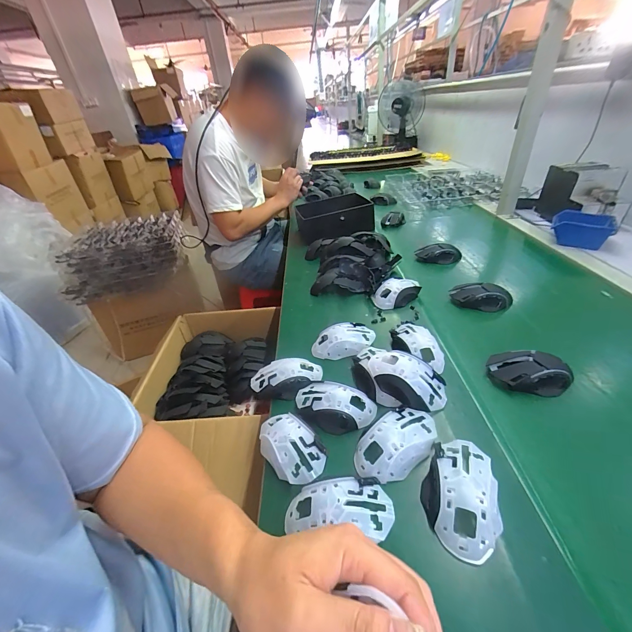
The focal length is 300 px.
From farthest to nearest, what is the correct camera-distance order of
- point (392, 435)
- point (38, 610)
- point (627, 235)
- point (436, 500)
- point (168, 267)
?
1. point (168, 267)
2. point (627, 235)
3. point (392, 435)
4. point (436, 500)
5. point (38, 610)

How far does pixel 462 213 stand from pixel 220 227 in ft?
2.839

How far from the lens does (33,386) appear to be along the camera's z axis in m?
0.206

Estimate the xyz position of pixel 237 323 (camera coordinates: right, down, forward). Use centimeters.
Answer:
(-23.2, 2.2, 88.4)

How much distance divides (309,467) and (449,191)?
1.218 meters

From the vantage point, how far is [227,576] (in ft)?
0.653

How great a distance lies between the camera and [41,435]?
0.209 metres

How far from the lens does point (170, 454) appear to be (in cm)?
31.1

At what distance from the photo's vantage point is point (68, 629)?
219 mm

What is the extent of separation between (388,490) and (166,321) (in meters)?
1.518

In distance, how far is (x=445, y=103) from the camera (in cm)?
186.0

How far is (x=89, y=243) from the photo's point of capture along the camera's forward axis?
1.426m

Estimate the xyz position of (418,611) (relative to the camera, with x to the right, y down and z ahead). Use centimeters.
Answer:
(5.7, 16.6, 16.8)

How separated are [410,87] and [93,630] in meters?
2.928

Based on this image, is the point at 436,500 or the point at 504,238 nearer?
the point at 436,500

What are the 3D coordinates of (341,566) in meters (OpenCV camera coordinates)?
(0.016, 0.152, 0.182)

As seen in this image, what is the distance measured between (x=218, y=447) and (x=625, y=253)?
104.7cm

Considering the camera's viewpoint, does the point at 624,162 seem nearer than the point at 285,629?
No

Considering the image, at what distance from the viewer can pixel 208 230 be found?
1.194m

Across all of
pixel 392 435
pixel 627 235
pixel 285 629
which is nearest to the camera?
pixel 285 629

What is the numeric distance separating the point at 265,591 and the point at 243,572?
26mm

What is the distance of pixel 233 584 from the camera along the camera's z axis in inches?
7.63

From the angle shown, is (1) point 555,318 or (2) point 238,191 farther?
(2) point 238,191
